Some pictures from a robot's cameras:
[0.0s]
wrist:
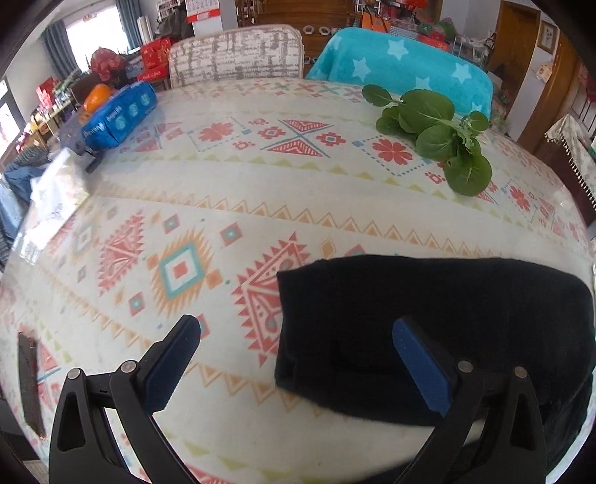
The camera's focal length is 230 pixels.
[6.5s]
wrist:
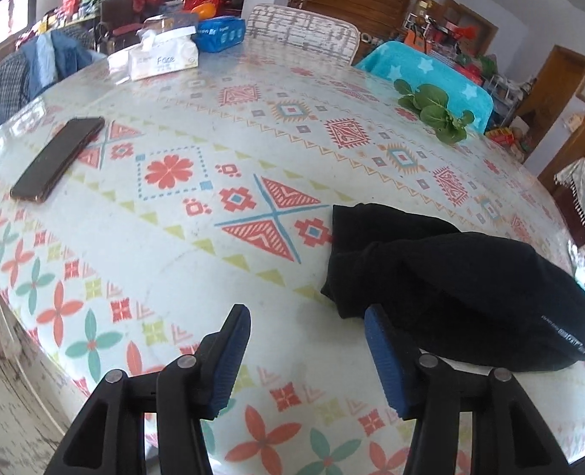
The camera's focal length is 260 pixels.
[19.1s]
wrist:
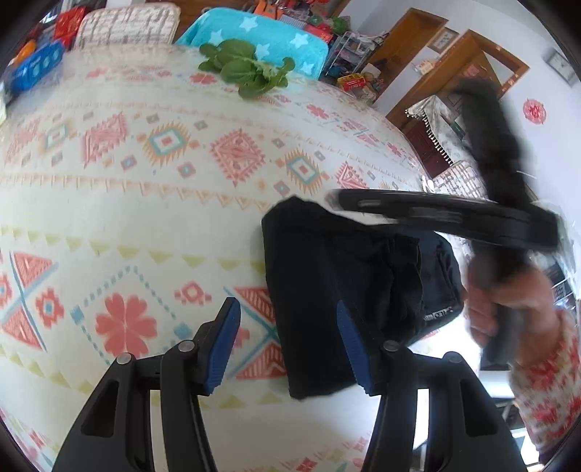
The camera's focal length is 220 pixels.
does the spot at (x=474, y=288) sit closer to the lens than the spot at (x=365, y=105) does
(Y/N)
Y
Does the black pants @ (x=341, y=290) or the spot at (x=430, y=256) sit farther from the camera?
the spot at (x=430, y=256)
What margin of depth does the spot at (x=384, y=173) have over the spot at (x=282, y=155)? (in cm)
12.1 centimeters
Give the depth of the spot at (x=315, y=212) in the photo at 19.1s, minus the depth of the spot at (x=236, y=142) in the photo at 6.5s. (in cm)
-10.1 centimeters
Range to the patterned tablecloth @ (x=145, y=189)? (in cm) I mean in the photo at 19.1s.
18.5 centimeters
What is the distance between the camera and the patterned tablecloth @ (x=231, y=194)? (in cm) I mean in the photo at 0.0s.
22.7 centimeters
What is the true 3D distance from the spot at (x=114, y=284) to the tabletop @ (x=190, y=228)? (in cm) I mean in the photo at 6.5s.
8.3 centimeters
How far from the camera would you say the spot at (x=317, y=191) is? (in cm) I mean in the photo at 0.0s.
22.5 centimeters
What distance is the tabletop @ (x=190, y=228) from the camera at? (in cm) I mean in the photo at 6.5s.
21.5 centimeters
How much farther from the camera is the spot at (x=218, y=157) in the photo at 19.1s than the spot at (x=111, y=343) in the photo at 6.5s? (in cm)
9.9 centimeters
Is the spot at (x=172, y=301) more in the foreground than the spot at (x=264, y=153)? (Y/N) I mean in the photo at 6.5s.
Y
